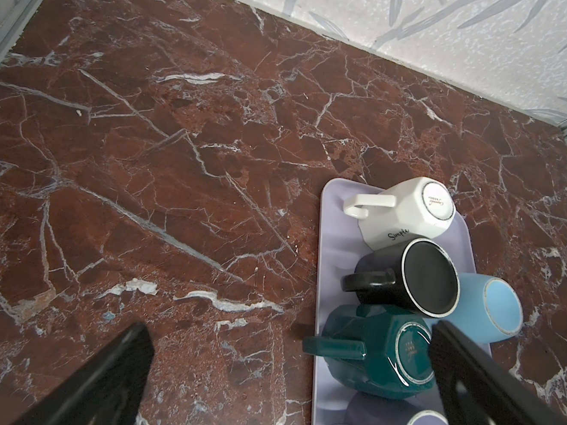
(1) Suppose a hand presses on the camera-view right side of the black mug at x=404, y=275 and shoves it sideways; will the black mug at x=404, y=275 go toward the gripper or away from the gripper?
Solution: Toward the gripper.
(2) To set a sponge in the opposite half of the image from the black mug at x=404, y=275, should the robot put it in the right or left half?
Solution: Left.
